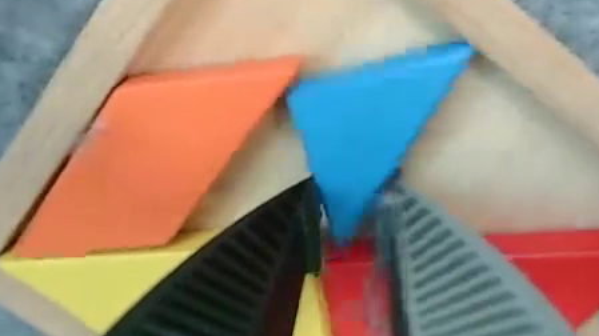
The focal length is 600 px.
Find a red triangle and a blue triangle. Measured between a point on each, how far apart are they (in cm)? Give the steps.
Red triangle: at (579, 268), depth ≈ 11.6 cm
Blue triangle: at (360, 115), depth ≈ 10.8 cm
Offset in the image plane ≈ 5.2 cm
Depth offset = 11.6 - 10.8 = 0.8 cm
Distance = √(offset in the image plane² + depth offset²) = √(5.2² + 0.8²) = 5.3 cm
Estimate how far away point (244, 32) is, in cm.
11.0
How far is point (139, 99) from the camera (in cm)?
10.9
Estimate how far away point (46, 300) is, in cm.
12.9
